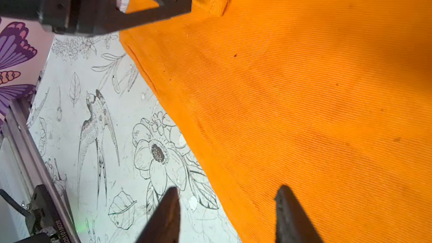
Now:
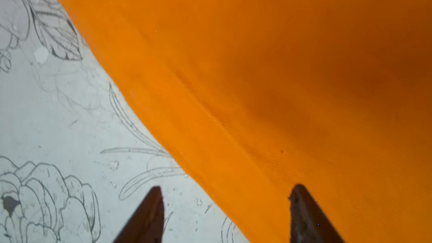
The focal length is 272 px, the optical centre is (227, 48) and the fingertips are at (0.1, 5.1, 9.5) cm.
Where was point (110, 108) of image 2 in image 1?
out of view
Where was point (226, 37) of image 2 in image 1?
[318, 209]
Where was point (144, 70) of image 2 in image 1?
[257, 231]
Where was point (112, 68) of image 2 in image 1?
[236, 225]
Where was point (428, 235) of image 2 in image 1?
out of view
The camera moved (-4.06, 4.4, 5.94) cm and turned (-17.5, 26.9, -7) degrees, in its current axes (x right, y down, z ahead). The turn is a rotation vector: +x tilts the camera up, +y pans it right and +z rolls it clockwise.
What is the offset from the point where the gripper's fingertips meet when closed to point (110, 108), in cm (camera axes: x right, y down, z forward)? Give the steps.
In image 1: out of view, so can't triangulate
Depth by eye ≈ 18.6 cm
Right of the camera ≈ -8.0 cm
Down from the camera ≈ 3.8 cm
From the fingertips = (right, down, depth) - fingertips = (-8.0, 3.8, 18.6) - (0.1, 5.1, 9.5) = (-8.1, -1.3, 9.1) cm
Would closing now pinch that exact spot? no
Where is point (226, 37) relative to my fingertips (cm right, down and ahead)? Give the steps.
In image 1: (318, 209)
Lens distortion: small, but non-square pixels can throw off triangulation
Depth by eye ≈ 14.2 cm
Right of the camera = (x - centre x) × depth / focal length = (226 - 227) × 14.2 / 272 = -0.1 cm
Down from the camera = (y - centre y) × depth / focal length = (37 - 48) × 14.2 / 272 = -0.6 cm
From the fingertips = (right, down, depth) - fingertips = (-0.1, -0.6, 14.2) - (0.1, 5.1, 9.5) = (-0.2, -5.7, 4.7) cm
Would closing now pinch that exact spot? no
